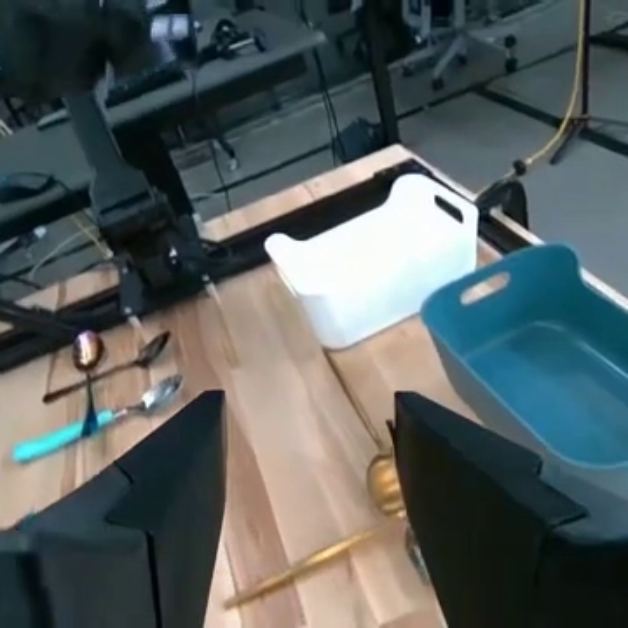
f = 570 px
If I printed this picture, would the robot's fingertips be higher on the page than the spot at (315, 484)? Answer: yes
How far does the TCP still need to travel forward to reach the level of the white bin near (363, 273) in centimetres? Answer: 41.1
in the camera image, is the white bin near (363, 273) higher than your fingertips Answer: yes
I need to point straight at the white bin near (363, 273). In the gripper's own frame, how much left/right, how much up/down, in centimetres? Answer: right 8.1; down 9.5
